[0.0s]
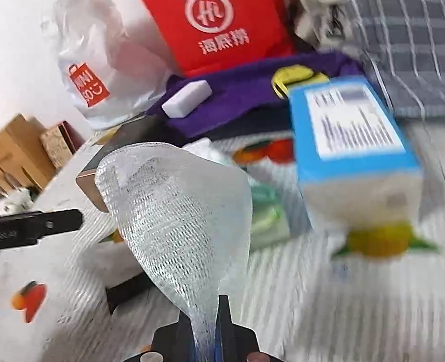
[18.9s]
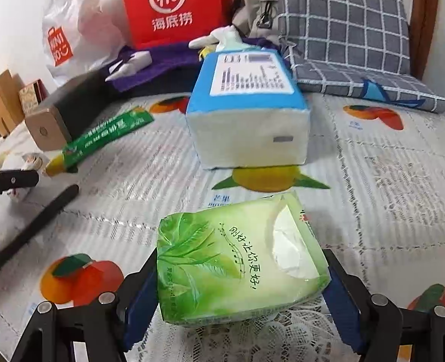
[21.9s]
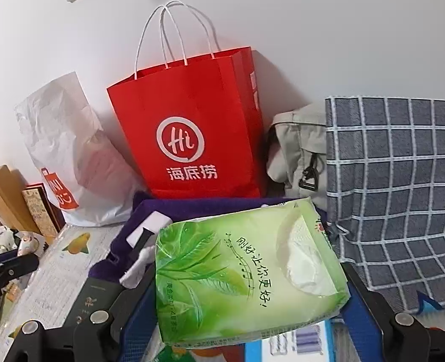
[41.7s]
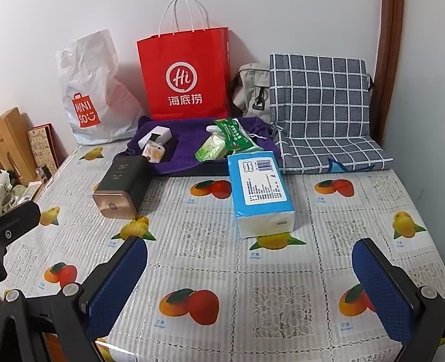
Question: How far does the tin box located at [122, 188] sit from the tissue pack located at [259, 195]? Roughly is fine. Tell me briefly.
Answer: Straight line: 24 centimeters.

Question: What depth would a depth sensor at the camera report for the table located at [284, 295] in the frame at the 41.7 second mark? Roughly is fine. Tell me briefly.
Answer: 29 centimeters or so.

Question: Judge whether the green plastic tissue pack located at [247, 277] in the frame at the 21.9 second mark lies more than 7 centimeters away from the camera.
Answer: Yes.

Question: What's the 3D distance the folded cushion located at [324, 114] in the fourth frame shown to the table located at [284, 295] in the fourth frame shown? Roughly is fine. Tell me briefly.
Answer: Roughly 44 centimeters.

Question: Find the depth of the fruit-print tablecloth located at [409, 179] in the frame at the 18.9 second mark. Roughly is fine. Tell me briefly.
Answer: 16 centimeters or so.

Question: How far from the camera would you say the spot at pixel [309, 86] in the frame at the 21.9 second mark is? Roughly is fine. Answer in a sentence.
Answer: The spot at pixel [309, 86] in the frame at the 21.9 second mark sits about 43 centimeters away.

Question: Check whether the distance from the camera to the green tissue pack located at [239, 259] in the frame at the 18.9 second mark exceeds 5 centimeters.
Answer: Yes.

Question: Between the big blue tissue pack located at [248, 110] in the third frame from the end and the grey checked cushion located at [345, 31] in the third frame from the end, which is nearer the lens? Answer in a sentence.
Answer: The big blue tissue pack is nearer.

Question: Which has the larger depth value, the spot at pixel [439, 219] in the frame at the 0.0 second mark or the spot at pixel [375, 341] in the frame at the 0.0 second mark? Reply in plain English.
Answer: Farther: the spot at pixel [439, 219] in the frame at the 0.0 second mark

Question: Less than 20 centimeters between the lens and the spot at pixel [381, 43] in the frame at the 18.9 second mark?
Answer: No.

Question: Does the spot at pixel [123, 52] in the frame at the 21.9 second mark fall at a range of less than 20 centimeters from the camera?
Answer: No.

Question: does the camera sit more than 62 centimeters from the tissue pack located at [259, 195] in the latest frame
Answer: No.

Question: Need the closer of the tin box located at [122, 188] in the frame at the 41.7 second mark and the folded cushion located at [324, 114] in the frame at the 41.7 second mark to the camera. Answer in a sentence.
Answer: The tin box is nearer the lens.

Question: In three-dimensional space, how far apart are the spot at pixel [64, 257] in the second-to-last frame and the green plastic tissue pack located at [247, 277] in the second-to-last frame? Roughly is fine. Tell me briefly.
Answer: 54 centimeters

